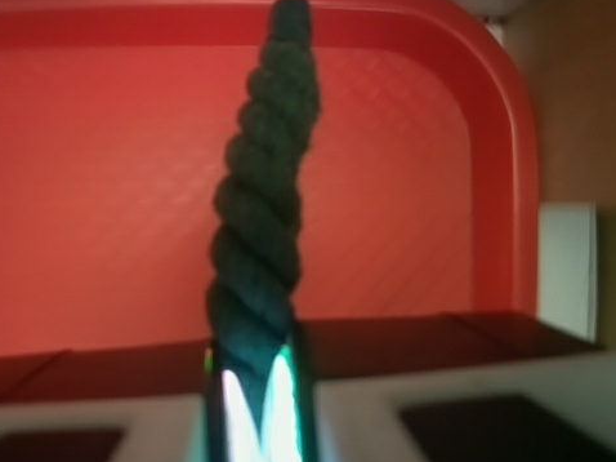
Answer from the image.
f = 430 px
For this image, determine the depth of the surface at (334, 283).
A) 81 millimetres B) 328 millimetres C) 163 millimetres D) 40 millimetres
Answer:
C)
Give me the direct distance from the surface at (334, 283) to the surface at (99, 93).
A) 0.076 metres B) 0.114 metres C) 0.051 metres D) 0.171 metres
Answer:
B)
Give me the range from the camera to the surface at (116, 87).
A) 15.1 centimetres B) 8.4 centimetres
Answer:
A)
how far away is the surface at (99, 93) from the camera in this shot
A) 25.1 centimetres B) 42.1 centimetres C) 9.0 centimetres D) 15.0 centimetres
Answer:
D)
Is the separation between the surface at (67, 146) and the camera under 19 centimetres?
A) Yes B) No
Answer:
A)
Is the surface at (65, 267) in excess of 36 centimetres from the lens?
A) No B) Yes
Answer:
A)
